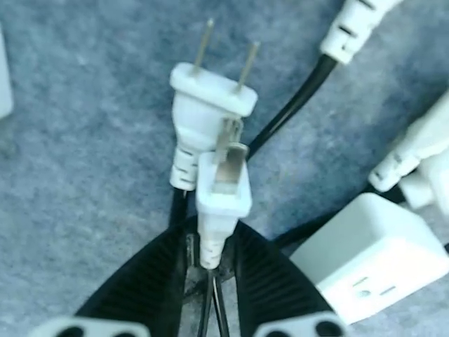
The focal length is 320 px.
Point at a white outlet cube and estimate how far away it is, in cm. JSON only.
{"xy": [368, 256], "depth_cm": 8.7}
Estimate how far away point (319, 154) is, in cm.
10.5
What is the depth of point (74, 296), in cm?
13.6
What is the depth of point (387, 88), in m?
0.095
